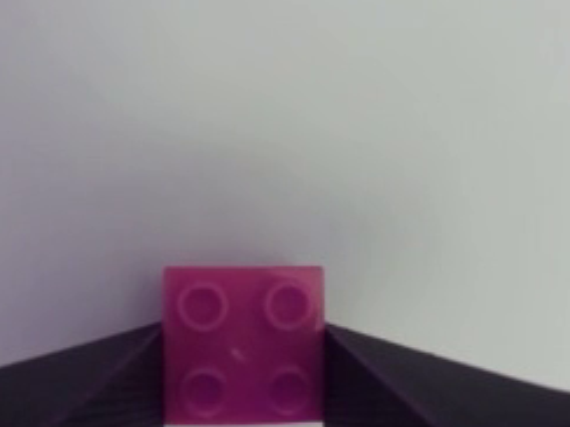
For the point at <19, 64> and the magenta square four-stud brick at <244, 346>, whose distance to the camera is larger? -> point at <19, 64>
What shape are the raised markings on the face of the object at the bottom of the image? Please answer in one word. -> Circular
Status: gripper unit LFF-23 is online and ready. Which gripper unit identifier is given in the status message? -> The gripper unit identifier is LFF-23.
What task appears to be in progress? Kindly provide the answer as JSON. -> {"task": "gripping or handling a toy brick"}
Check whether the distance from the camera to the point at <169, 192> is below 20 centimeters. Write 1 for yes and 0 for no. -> 1
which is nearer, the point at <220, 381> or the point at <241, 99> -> point at <220, 381>
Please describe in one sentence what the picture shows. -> A magenta square brick with four round studs is positioned between two dark gripper fingers against a plain, pale grey background.
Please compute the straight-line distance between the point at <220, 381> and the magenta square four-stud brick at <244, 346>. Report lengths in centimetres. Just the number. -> 0.8
